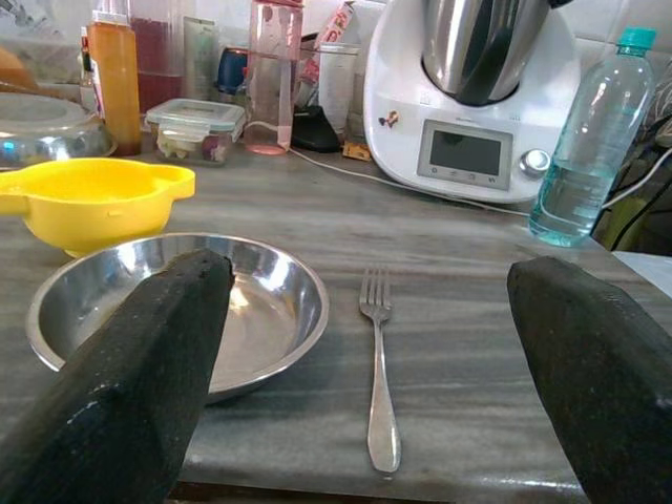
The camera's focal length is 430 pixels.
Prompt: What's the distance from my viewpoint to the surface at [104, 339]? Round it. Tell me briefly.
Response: The surface at [104, 339] has a depth from the camera of 6 centimetres.

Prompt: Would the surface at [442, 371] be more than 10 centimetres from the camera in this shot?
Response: Yes.

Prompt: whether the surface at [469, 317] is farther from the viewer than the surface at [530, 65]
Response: No.

